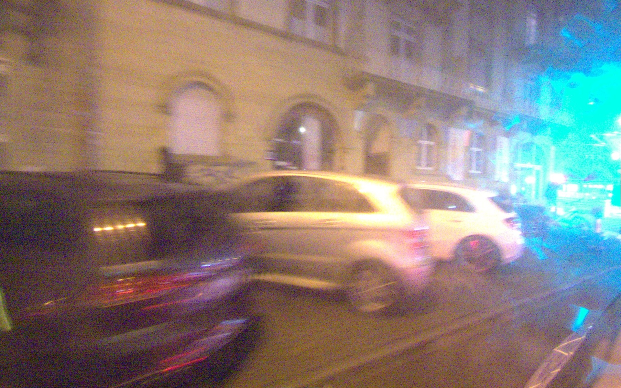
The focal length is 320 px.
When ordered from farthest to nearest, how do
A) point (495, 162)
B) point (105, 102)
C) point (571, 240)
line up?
point (495, 162), point (571, 240), point (105, 102)

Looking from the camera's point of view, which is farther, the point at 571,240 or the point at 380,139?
the point at 380,139

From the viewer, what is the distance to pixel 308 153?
34.6 ft

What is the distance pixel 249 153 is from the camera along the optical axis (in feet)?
29.9

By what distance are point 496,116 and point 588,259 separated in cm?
1059

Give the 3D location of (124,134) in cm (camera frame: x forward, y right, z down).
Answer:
(747, -425, -124)

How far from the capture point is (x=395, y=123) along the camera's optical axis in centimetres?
1203

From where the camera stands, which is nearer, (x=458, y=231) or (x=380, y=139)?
(x=458, y=231)

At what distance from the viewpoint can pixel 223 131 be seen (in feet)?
29.2

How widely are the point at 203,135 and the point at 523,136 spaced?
16.6 m

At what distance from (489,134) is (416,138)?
5131 mm

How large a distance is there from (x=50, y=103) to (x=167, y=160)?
8.88 ft

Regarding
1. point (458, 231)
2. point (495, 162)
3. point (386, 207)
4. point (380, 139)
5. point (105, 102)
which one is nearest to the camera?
point (386, 207)

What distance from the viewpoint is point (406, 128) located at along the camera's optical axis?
12.3 m

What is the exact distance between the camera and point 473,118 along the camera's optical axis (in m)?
14.4

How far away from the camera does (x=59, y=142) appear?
6.89 meters

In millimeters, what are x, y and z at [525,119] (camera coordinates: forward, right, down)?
(15607, 10663, -3315)

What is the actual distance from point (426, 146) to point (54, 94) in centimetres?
1279

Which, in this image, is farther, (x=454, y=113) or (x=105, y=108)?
(x=454, y=113)

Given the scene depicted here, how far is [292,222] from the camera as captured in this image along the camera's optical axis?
154 inches

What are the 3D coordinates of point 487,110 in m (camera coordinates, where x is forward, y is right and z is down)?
(14.32, 8.08, -3.45)

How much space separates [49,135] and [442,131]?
1305 cm

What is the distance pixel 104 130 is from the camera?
7.32 m
